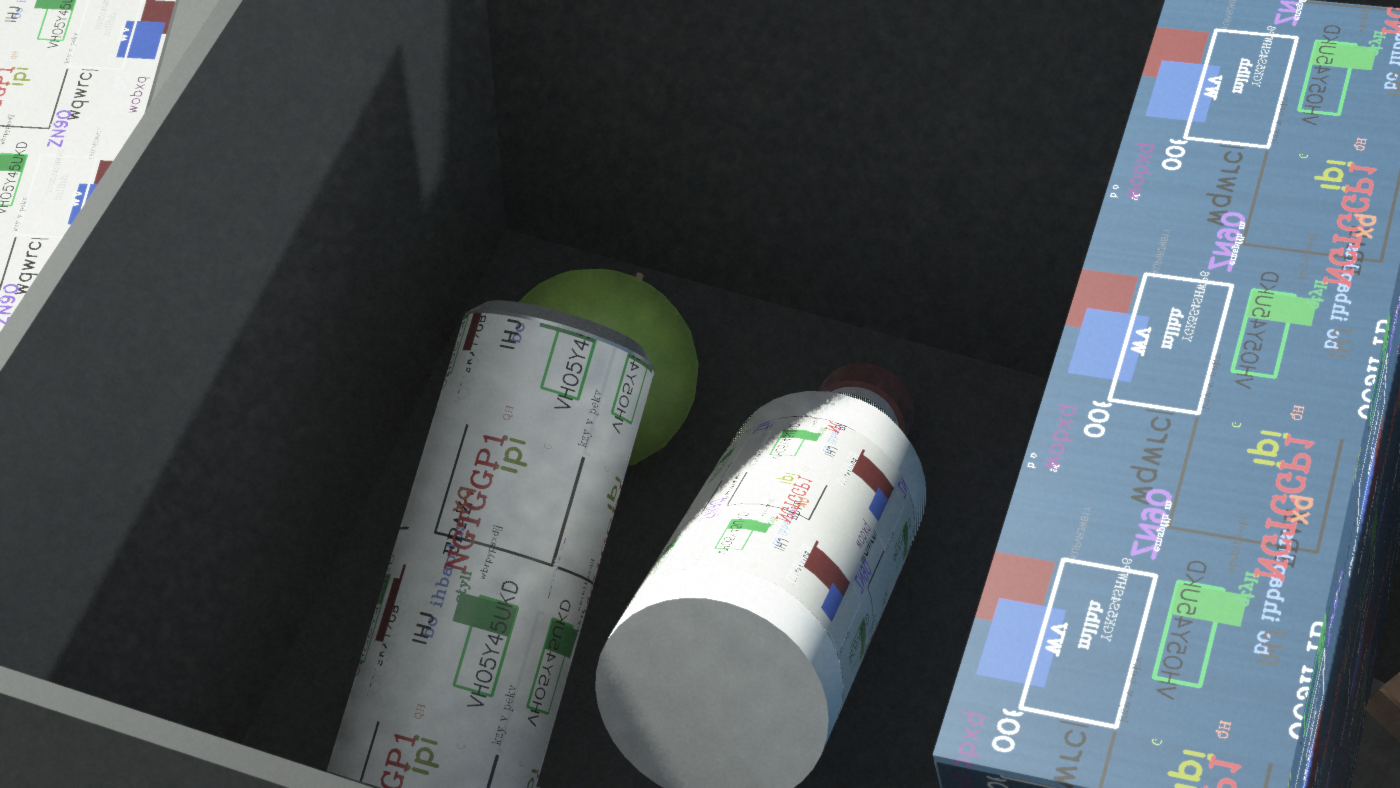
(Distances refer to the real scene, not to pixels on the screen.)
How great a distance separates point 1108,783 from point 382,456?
1.076 feet

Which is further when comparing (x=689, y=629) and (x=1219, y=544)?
(x=689, y=629)

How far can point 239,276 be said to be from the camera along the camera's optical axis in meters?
0.558

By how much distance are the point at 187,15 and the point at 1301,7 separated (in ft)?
1.416

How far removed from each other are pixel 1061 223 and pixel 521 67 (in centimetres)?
16.6

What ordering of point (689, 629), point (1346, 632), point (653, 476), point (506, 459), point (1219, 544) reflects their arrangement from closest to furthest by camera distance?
point (1219, 544), point (1346, 632), point (689, 629), point (506, 459), point (653, 476)

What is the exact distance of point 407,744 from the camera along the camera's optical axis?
0.582 m

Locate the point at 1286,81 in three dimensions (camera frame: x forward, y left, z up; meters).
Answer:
(0.520, -0.131, 0.070)

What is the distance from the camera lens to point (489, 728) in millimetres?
585

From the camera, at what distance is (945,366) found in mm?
730

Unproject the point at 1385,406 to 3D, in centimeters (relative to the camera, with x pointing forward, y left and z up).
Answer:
(50.9, -15.0, -0.3)

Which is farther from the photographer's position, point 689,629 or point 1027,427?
point 1027,427

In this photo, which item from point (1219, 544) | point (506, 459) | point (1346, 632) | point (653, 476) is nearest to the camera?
point (1219, 544)

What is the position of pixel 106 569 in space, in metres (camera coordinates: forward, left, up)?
(0.530, 0.135, -0.040)

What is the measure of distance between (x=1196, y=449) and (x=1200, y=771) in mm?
72

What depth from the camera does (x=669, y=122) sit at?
2.272ft

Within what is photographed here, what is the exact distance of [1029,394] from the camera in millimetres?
724

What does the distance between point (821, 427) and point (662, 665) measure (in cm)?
9.9

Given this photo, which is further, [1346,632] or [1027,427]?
[1027,427]

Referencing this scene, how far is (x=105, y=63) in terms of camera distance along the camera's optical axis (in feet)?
5.869

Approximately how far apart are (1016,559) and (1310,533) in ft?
0.185

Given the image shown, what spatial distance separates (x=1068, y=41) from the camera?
0.614 m

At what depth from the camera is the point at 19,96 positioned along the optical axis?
176.8 cm
